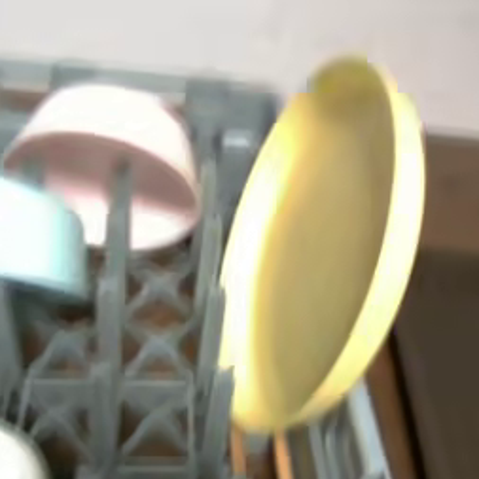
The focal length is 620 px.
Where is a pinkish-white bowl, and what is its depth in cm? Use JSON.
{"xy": [97, 125], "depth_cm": 32.3}
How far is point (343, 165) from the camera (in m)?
0.32
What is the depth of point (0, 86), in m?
0.51
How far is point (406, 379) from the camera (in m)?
0.40
